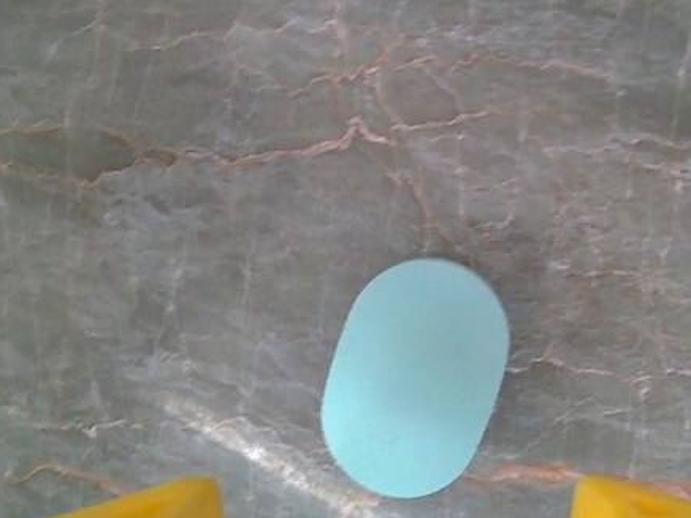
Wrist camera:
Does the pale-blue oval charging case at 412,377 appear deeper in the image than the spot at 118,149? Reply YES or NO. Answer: NO.
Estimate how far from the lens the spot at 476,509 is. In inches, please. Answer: About 6.6 inches.
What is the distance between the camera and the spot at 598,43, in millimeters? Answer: About 158 millimeters.
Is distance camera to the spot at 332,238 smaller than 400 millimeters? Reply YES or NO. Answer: YES.
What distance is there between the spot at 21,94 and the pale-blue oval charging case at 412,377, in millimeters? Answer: About 149 millimeters.
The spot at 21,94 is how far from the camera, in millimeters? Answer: About 198 millimeters.
